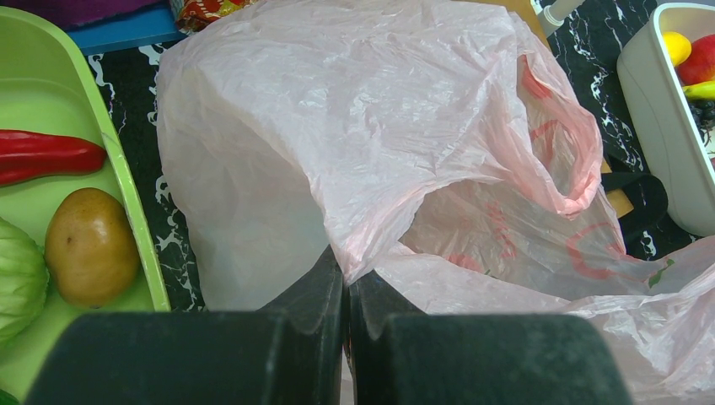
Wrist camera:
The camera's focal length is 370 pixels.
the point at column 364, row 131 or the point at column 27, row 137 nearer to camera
the point at column 364, row 131
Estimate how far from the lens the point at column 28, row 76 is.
around 0.311 meters
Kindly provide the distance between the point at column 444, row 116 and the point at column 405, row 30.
around 0.057 meters
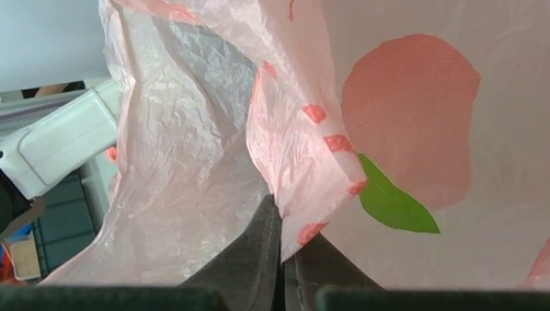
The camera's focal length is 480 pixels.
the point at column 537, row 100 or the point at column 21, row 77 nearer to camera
the point at column 537, row 100
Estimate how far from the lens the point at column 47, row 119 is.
around 0.452 meters
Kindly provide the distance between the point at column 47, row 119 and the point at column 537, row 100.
around 0.413 meters
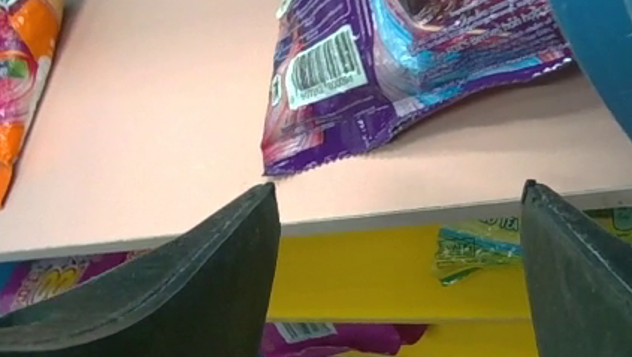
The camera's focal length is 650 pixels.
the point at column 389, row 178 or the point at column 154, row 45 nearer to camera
the point at column 389, row 178
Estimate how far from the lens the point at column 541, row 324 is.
around 0.125 meters
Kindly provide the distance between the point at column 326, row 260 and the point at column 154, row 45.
around 0.150 meters
